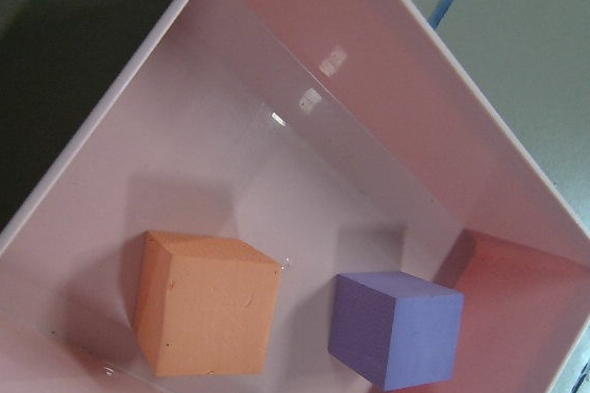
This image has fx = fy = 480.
### Would 'it's to the right of the apparently orange block at (209,288)' be a correct hint for locating the small purple foam cube at (396,320) in this photo?
yes

### In a copy of this image mirrored left-to-right, is the apparently orange block at (209,288) to the left or right of the small purple foam cube at (396,320)?
right

